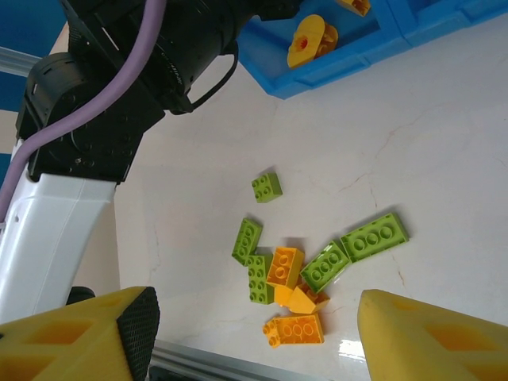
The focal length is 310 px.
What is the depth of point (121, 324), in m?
0.072
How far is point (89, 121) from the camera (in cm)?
18.1
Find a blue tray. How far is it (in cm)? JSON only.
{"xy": [395, 25], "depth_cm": 25.7}
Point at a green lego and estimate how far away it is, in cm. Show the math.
Pixel: (332, 261)
Opposite edges: (316, 257), (334, 276)
Size in pixels = sqrt((334 - 316)^2 + (276 - 257)^2) = 26 px
Real size ≈ 3.1 cm
Distance from the camera = focal length * real size / size in pixels = 310 * 3.1 / 26 = 37.0 cm
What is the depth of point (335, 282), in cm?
36.1
